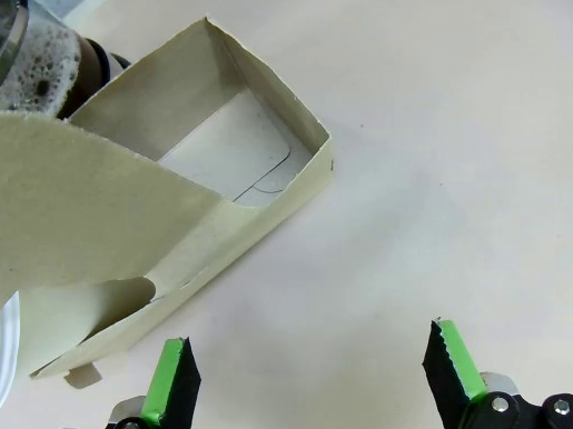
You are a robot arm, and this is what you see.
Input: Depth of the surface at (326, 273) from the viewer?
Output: 235 millimeters
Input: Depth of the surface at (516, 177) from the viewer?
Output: 224 millimeters
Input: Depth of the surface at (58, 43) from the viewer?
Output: 174 millimeters
